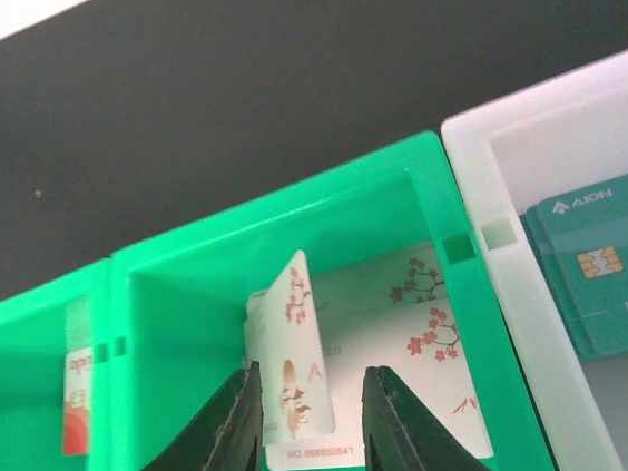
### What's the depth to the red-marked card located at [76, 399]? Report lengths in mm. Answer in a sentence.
The z-distance from the camera to the red-marked card located at [76, 399] is 229 mm.

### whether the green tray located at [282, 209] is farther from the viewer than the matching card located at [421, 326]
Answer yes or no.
no

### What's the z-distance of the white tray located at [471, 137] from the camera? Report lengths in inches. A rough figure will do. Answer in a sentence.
The white tray located at [471, 137] has a depth from the camera of 4 in.

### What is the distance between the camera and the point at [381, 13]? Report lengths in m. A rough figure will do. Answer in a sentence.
The depth of the point at [381, 13] is 0.24 m.

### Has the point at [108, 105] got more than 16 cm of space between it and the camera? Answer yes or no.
yes

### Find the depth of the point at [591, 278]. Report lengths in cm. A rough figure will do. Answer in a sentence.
The distance from the camera to the point at [591, 278] is 14 cm.

